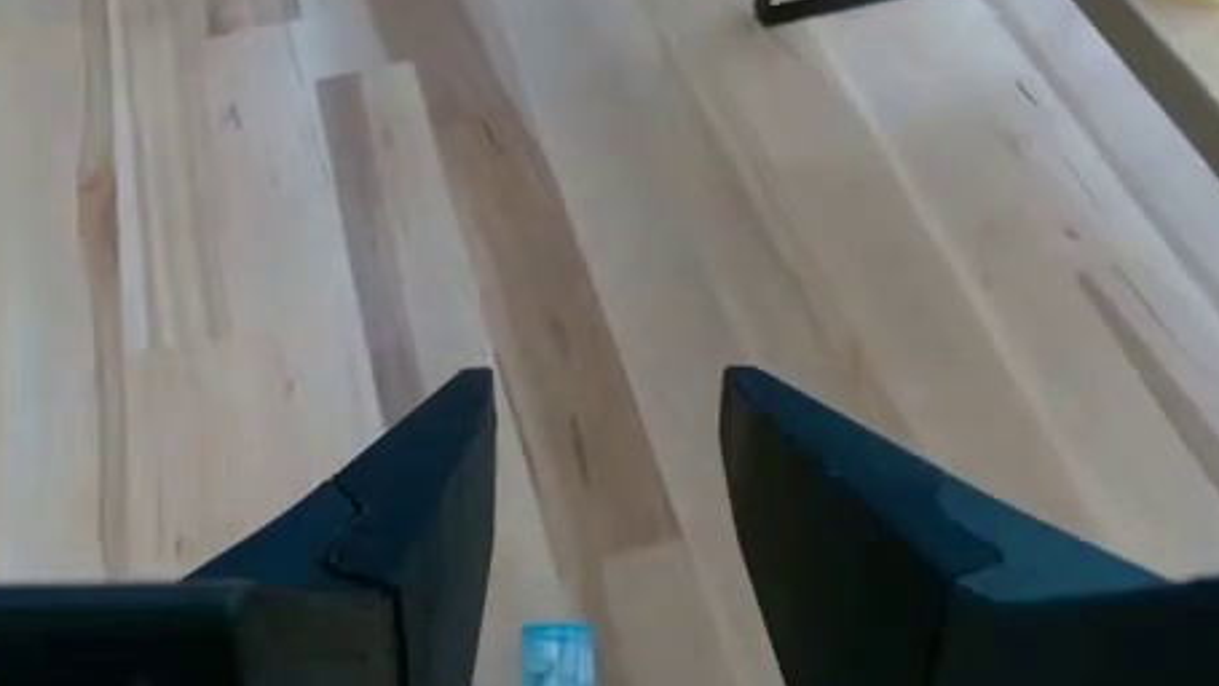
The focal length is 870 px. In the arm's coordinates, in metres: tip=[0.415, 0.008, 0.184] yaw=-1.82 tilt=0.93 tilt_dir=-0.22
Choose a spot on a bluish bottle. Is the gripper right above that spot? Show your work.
Bluish bottle: pixel (550, 671)
Where the gripper would land: (596, 634)
Error right in the picture ≈ -0.013 m
Error up in the picture ≈ -0.010 m
Picture right, in the arm's axes = (cos(yaw), sin(yaw)) = (cos(-1.82), sin(-1.82)) = (-0.247, -0.969)
Picture up, in the arm's axes = (-sin(yaw), cos(yaw)) = (0.969, -0.247)
Move = error right × picture right + error up × picture up = -0.013 × (-0.247, -0.969) + (-0.010) × (0.969, -0.247) = (-0.006, 0.015) m
New position = tip + move = (0.415, 0.008) + (-0.006, 0.015) = (0.409, 0.023) m
Length of the move = √((-0.006)² + 0.015²) = 0.016 m
Lined up (within 0.02 m)? 0.016 < 0.02, so yes
